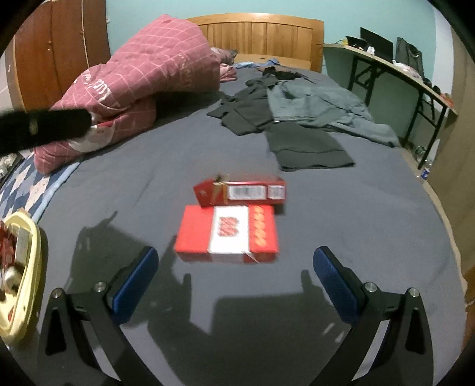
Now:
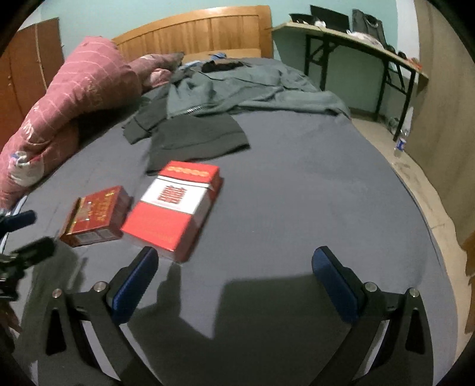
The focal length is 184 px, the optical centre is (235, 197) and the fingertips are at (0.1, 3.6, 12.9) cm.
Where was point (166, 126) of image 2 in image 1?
[277, 128]
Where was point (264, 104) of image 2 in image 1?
[347, 128]
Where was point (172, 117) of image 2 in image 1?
[280, 121]
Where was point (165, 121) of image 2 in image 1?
[273, 123]
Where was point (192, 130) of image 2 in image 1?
[304, 139]
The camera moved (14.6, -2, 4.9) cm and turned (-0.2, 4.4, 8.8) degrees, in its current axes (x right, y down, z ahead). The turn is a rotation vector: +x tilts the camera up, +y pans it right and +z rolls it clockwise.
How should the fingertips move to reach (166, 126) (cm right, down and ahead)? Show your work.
Same point in image 1: (277, 128)
Lens distortion: too large to triangulate
Depth by eye ~ 26.7 cm
Right of the camera ~ -11.2 cm
Down from the camera ~ -11.5 cm
Offset = (right, down, depth) - fingertips = (-11.2, -11.5, 26.7) - (0.1, 3.6, 12.9) = (-11.3, -15.1, 13.8) cm
If I closed now, would that point be between the fingertips? no
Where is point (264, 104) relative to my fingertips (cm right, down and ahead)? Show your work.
Same point in image 1: (347, 128)
Lens distortion: too large to triangulate
Depth by eye ~ 29.8 cm
Right of the camera ~ 5.1 cm
Down from the camera ~ -16.6 cm
Offset = (right, down, depth) - fingertips = (5.1, -16.6, 29.8) - (0.1, 3.6, 12.9) = (5.0, -20.2, 16.9) cm
If I closed now, would that point be between the fingertips? no
